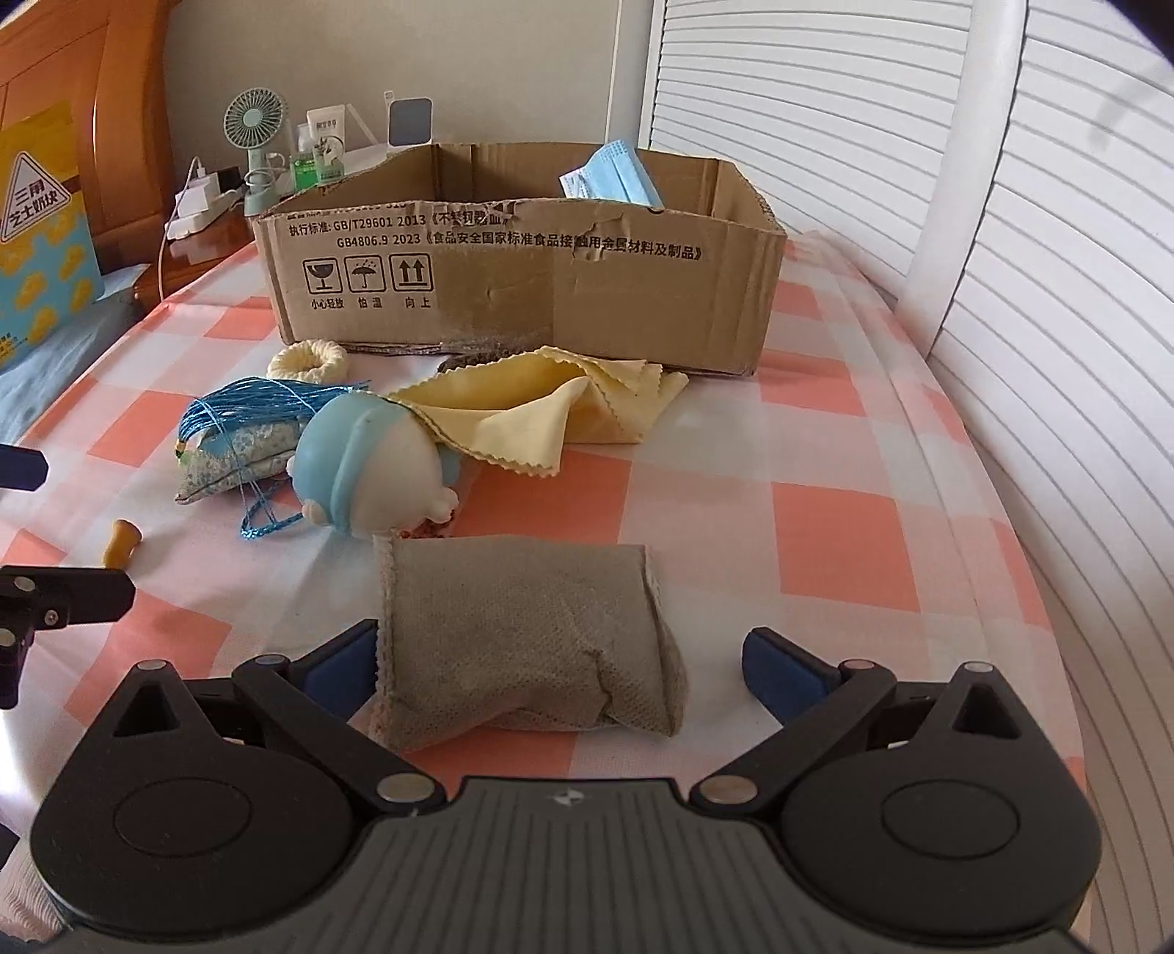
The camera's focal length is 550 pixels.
What depth does the camera see the blue round doll located at (x=375, y=463) at? (Unit: meters) Answer in a sentence.
Answer:
The blue round doll located at (x=375, y=463) has a depth from the camera of 0.152 meters.
Tell me how long the grey cloth pouch located at (x=529, y=639) is, end to end. (Unit: meters) Answer in a sentence.
Answer:
From one end to the other, the grey cloth pouch located at (x=529, y=639) is roughly 0.079 meters.
The grey cloth pouch located at (x=529, y=639) is how far from the camera? (Unit: meters) Answer in a sentence.
Answer:
The distance from the camera to the grey cloth pouch located at (x=529, y=639) is 0.135 meters.
Find the depth of the yellow cloth located at (x=529, y=419). (Unit: meters) Answer in a sentence.
Answer:
From the lens, the yellow cloth located at (x=529, y=419) is about 0.174 meters away.
What depth would a depth sensor at the camera report for the blue tasselled sachet located at (x=235, y=441)? (Unit: meters) Answer in a sentence.
Answer:
The range from the camera to the blue tasselled sachet located at (x=235, y=441) is 0.180 meters.
Which of the blue face mask located at (x=613, y=180) and the cardboard box located at (x=514, y=287) is the camera farther from? Answer in a sentence.
Answer:
As for the blue face mask located at (x=613, y=180) and the cardboard box located at (x=514, y=287), the farther away is the blue face mask.
What's the 3D distance the grey cloth pouch located at (x=529, y=639) to the blue tasselled sachet located at (x=235, y=441)? (Unit: meters) Answer in a sentence.
Answer:
The segment joining the grey cloth pouch located at (x=529, y=639) and the blue tasselled sachet located at (x=235, y=441) has a length of 0.138 meters.
